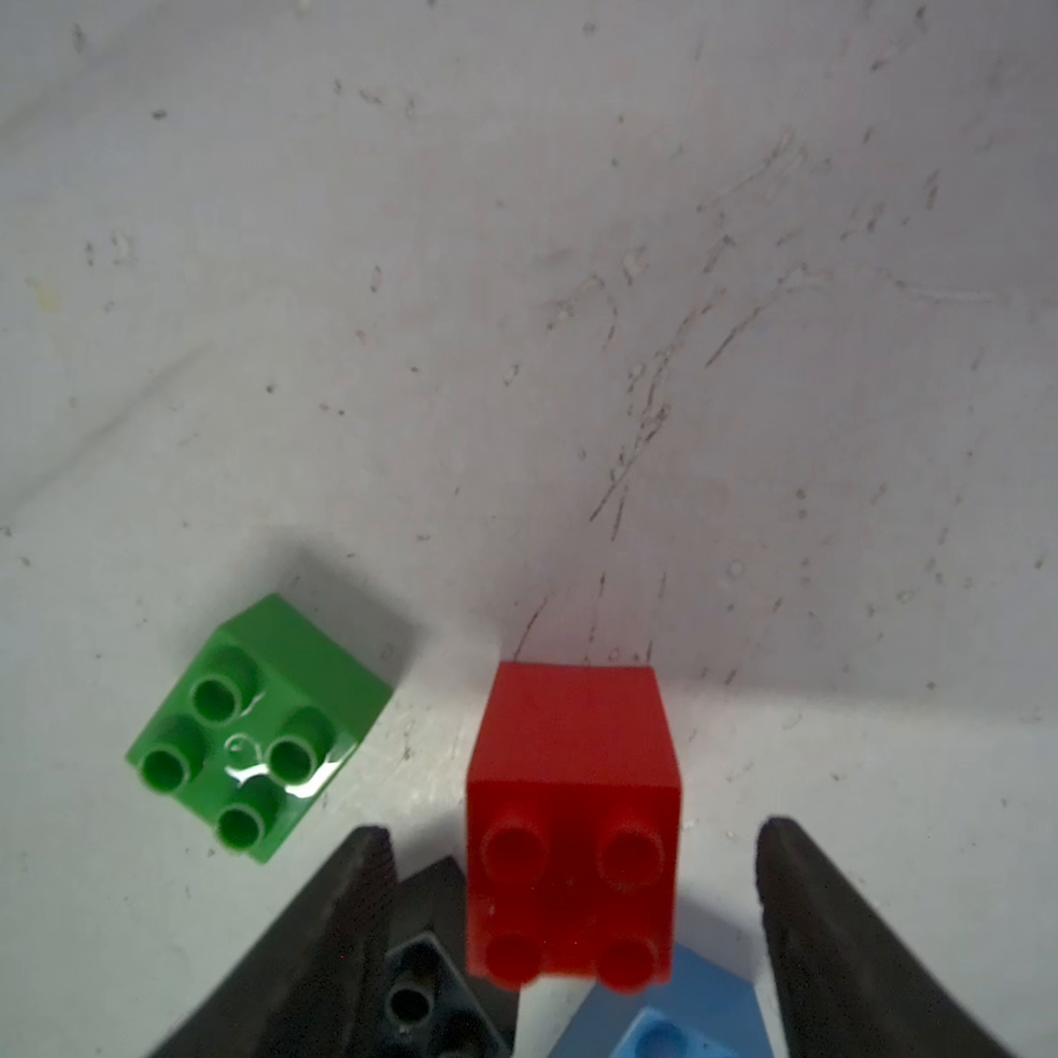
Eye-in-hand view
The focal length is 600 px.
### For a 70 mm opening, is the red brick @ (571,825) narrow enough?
yes

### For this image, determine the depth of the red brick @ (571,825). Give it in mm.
about 87 mm

